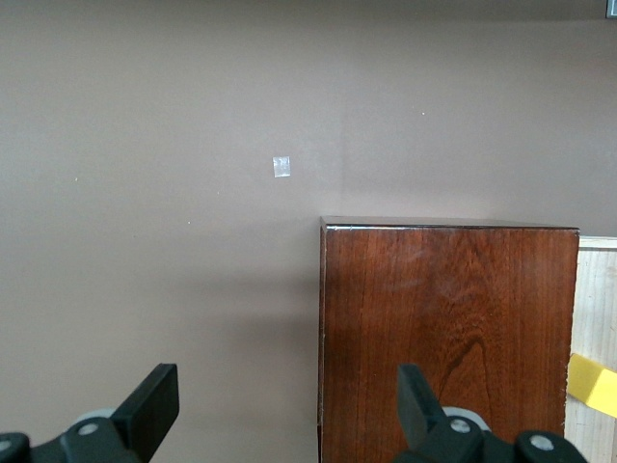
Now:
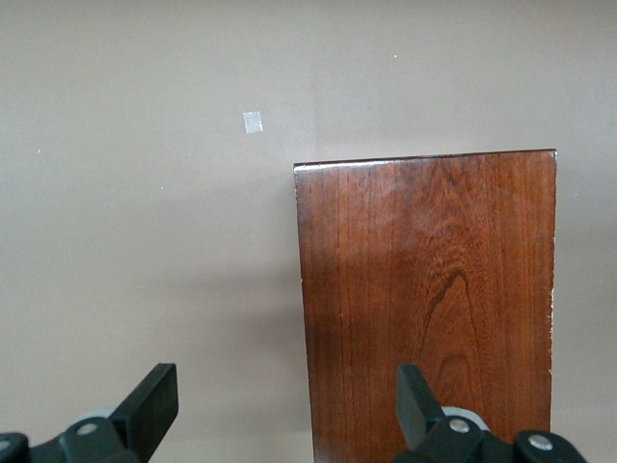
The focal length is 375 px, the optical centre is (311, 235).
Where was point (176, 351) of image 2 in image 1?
[187, 382]
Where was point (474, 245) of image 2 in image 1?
[494, 314]
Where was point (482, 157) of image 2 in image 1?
[507, 231]
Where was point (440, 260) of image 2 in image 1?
[459, 327]
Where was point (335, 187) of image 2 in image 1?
[364, 250]
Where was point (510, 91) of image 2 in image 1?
[532, 154]
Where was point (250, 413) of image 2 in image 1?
[254, 450]
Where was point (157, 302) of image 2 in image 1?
[173, 332]
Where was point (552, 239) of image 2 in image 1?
[571, 315]
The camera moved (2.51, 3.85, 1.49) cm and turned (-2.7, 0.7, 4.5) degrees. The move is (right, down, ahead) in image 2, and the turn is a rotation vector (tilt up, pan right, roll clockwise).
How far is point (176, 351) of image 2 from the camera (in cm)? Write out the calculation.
In image 1: (187, 382)
Lens distortion: small
Corrected for the turn = (187, 382) rotated by (2.7, -0.7, -4.5) degrees = (195, 372)
Disparity in y = 372 - 351 = 21 px
Pixels from centre = 372 - 235 = 137 px
Depth = (focal length · move down - pixels from centre · move ahead) / disparity = (375 · 3.85 - 137 · 1.49) / 21 = (1443.75 - 204.13) / 21 = 1239.62 / 21 = 59.0 cm
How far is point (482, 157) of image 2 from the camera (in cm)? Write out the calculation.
In image 1: (507, 231)
Lens distortion: small
Corrected for the turn = (507, 231) rotated by (2.7, -0.7, -4.5) degrees = (500, 198)
Disparity in y = 198 - 157 = 41 px
Pixels from centre = 198 - 235 = -37 px
Depth = (focal length · move down - pixels from centre · move ahead) / disparity = (375 · 3.85 - (-37) · 1.49) / 41 = (1443.75 - (-55.13)) / 41 = 1498.88 / 41 = 36.6 cm
